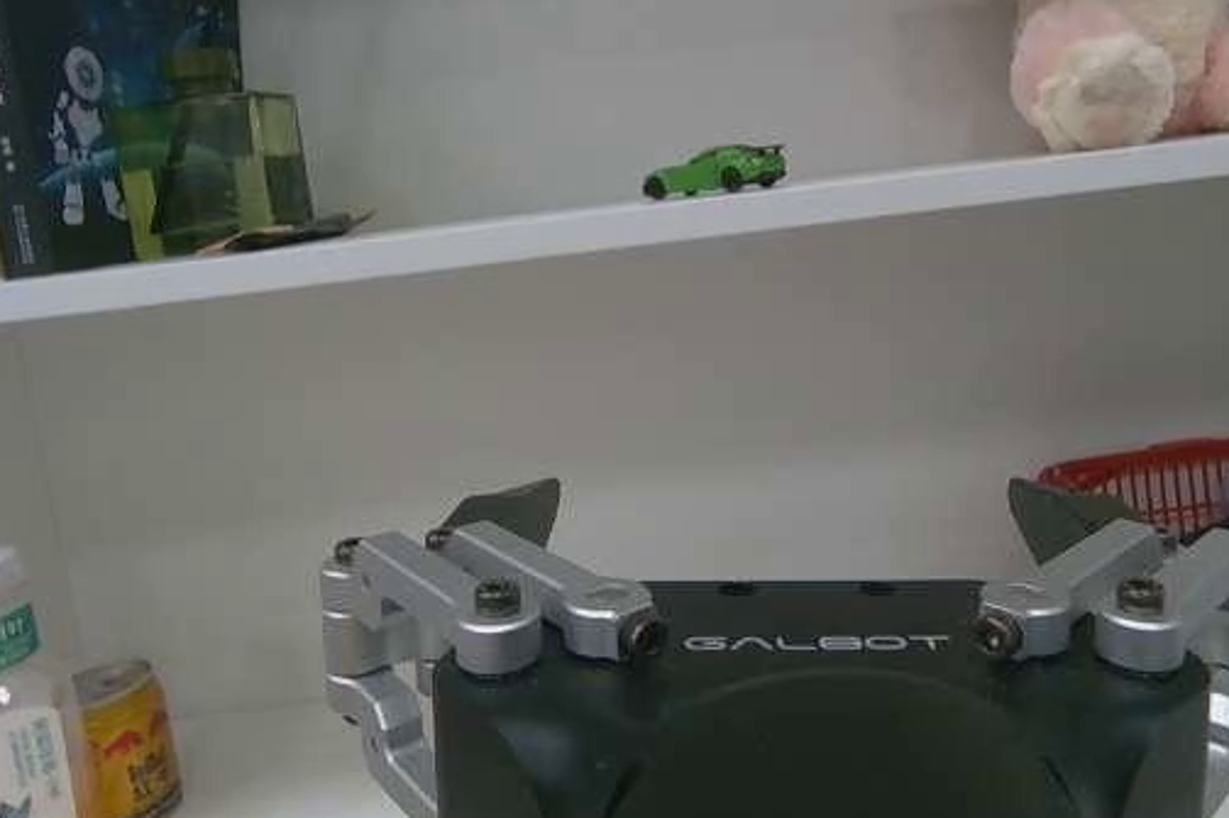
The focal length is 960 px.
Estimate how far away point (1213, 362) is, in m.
0.713
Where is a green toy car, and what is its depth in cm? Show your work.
Location: (712, 172)
Opposite edges: (644, 181), (784, 161)
Apparent size = sqrt((784 - 644)^2 + (181 - 161)^2) = 141 px
True size ≈ 7.9 cm
Distance = focal length * true size / apparent size = 960 * 7.9 / 141 = 53.8 cm
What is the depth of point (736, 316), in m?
0.696
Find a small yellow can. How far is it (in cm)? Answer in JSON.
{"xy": [123, 745], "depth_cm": 57.2}
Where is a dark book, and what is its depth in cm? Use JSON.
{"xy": [113, 8], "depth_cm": 55.4}
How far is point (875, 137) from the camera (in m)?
0.686
